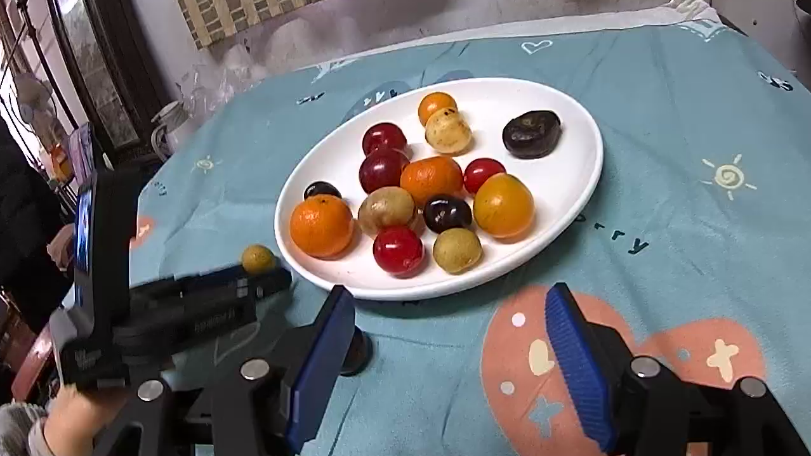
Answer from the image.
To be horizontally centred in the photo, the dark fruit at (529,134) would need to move left.
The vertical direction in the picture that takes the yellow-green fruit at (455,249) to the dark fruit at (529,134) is up.
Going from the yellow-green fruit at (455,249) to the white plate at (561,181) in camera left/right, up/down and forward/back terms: 0.076 metres to the right, 0.041 metres up and 0.049 metres forward.
